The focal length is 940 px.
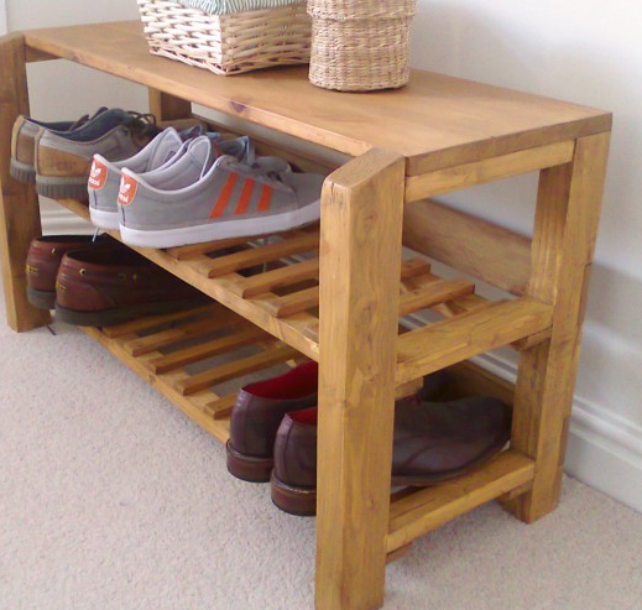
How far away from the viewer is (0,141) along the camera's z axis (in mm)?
1781

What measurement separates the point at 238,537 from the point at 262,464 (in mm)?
111

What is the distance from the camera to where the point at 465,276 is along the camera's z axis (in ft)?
5.30

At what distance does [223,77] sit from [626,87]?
1.85ft

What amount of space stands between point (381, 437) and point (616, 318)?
0.48 meters

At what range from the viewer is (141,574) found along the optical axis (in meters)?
1.26

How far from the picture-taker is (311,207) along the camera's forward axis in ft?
5.02

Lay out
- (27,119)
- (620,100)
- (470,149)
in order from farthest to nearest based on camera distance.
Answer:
(27,119) > (620,100) > (470,149)

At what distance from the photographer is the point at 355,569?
3.81ft

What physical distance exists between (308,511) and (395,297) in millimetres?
359

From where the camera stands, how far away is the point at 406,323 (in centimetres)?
174

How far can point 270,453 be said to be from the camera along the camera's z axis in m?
1.33

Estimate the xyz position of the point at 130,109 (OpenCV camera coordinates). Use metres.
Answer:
(-0.45, -0.46, 2.22)

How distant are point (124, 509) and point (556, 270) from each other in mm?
710

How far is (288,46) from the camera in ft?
4.62

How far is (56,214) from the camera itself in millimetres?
2215

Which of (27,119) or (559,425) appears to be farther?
(27,119)

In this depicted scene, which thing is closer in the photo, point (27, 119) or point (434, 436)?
point (434, 436)

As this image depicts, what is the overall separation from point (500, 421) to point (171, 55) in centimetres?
76

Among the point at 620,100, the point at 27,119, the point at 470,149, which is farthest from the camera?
the point at 27,119

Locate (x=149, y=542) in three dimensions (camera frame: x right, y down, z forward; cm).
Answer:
(-24, 33, 132)

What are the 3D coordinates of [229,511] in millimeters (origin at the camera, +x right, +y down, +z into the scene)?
(-136, 306, 1396)
